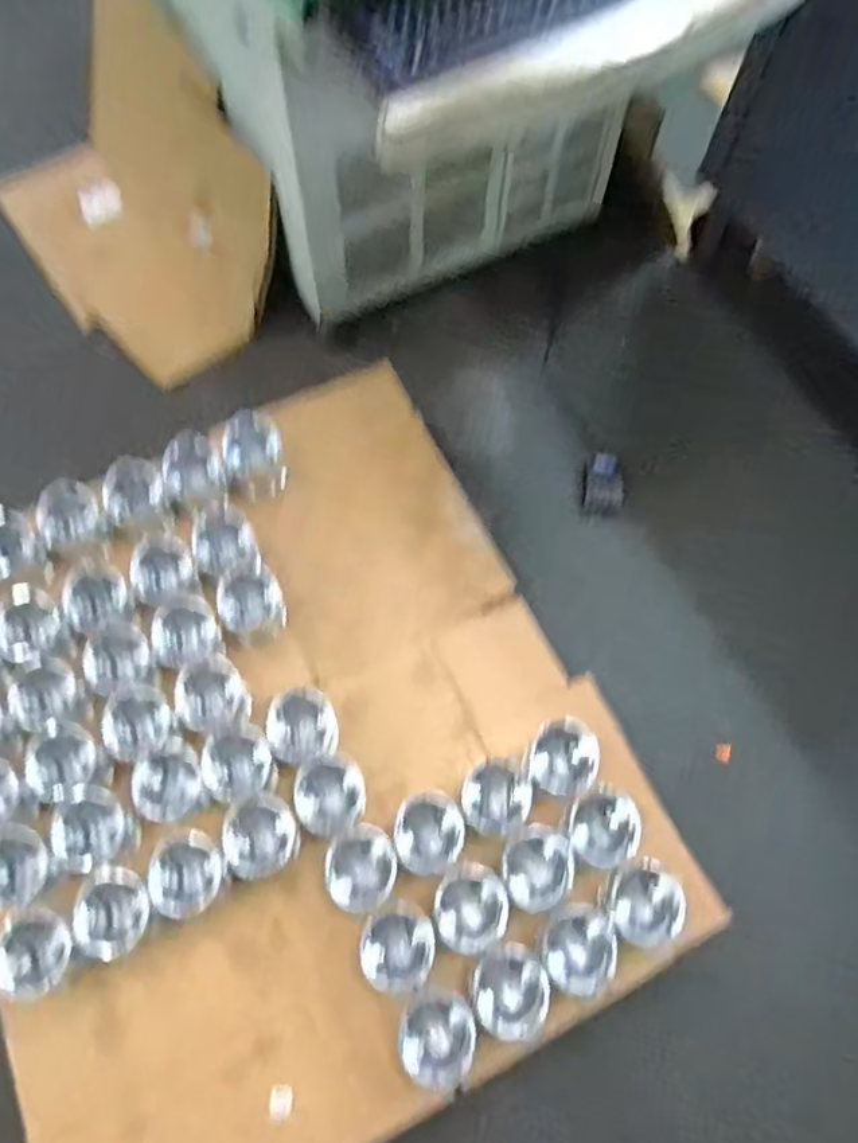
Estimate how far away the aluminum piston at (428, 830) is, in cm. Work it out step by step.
Opposite edges: (427, 793), (427, 877)
Actual size: about 11.3 cm
Size in pixels = 877 - 793 = 84 px
Focal length: about 780 px
Distance from the camera = focal length * actual size / size in pixels = 780 * 11.3 / 84 = 104.9 cm
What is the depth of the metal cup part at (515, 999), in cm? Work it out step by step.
Opposite edges: (510, 942), (510, 1043)
Actual size: about 12.5 cm
Size in pixels = 1043 - 942 = 101 px
Distance from the camera = focal length * actual size / size in pixels = 780 * 12.5 / 101 = 96.5 cm
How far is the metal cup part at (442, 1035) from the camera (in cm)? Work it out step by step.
Opposite edges: (436, 990), (436, 1092)
Actual size: about 12.3 cm
Size in pixels = 1092 - 990 = 102 px
Distance from the camera = focal length * actual size / size in pixels = 780 * 12.3 / 102 = 94.1 cm
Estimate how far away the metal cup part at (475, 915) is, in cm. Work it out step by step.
Opposite edges: (469, 862), (469, 956)
Actual size: about 12.1 cm
Size in pixels = 956 - 862 = 94 px
Distance from the camera = focal length * actual size / size in pixels = 780 * 12.1 / 94 = 100.4 cm
